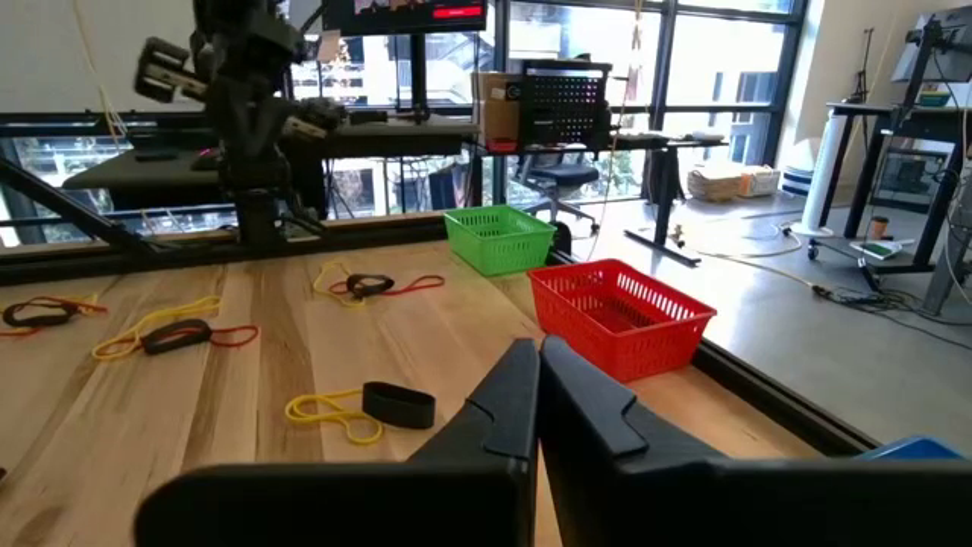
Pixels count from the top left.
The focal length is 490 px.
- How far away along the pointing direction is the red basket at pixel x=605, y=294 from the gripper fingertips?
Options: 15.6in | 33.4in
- 15.6in
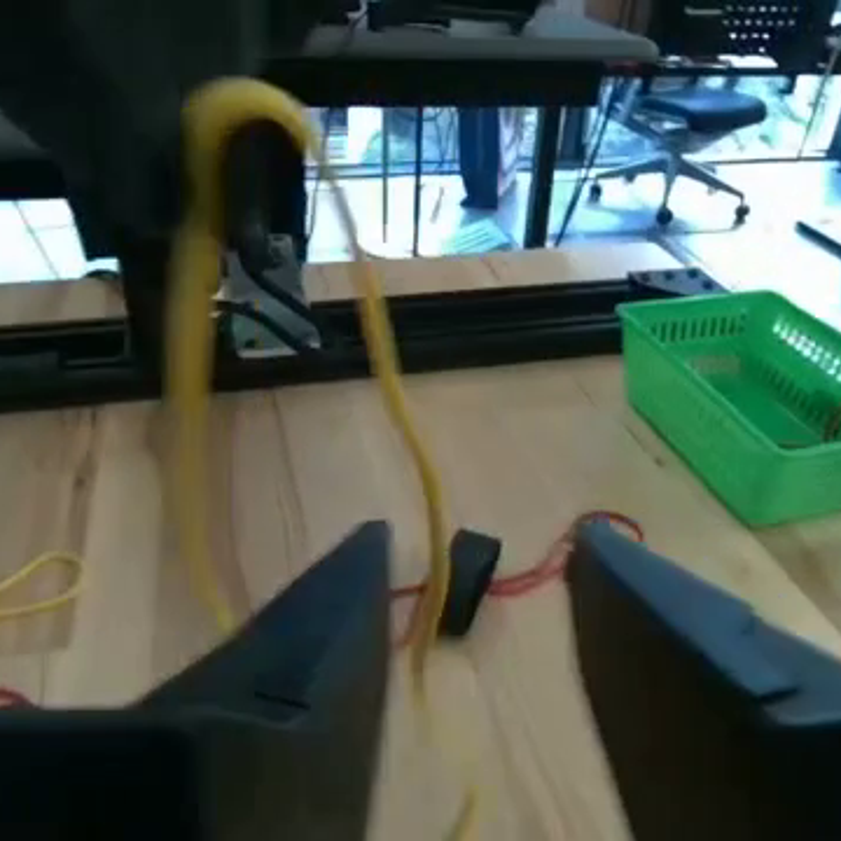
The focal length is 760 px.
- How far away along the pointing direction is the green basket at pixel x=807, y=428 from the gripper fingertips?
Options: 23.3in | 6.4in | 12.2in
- 12.2in
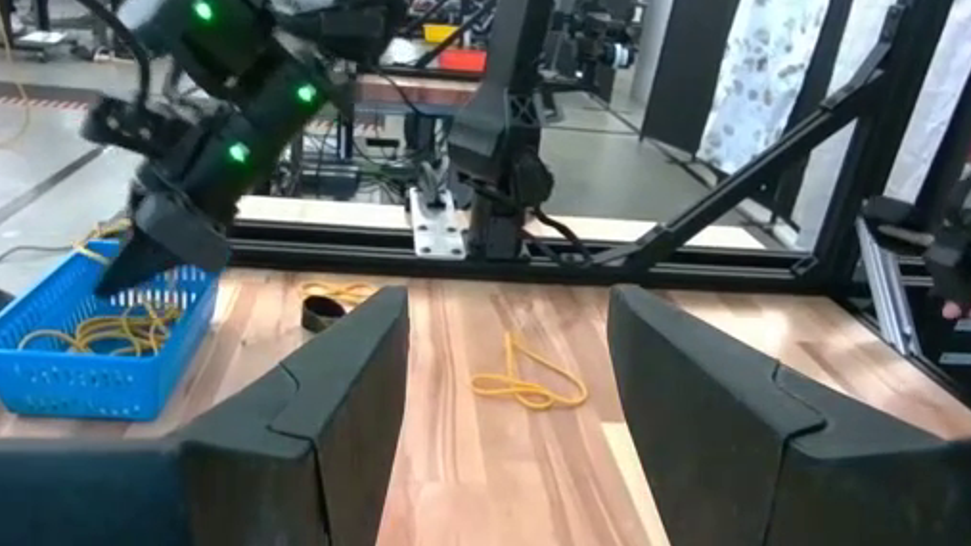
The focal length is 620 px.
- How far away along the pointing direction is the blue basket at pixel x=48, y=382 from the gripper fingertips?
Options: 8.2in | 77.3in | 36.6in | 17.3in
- 8.2in
